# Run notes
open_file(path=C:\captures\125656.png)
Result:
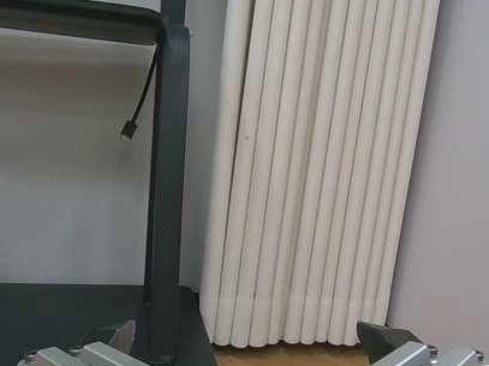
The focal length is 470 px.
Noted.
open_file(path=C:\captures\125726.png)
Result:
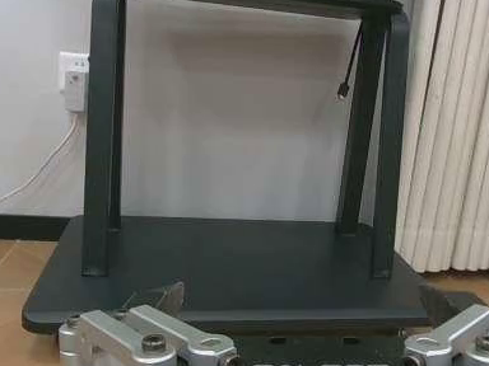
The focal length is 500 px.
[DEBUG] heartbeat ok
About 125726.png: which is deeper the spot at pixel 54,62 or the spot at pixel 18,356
spot at pixel 54,62
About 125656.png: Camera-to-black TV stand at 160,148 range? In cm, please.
68.3
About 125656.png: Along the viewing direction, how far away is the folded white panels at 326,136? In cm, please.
85.3
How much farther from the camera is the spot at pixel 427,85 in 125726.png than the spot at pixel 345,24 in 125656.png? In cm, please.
20.8
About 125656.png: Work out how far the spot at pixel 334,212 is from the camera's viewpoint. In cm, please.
88.4
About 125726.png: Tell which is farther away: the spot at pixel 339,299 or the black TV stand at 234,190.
black TV stand at 234,190
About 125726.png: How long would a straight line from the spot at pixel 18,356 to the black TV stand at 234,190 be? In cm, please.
58.0
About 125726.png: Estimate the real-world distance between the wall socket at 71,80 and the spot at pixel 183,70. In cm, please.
23.4
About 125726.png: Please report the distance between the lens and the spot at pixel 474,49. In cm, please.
100.0
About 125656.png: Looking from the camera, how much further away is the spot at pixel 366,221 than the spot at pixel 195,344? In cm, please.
14.3
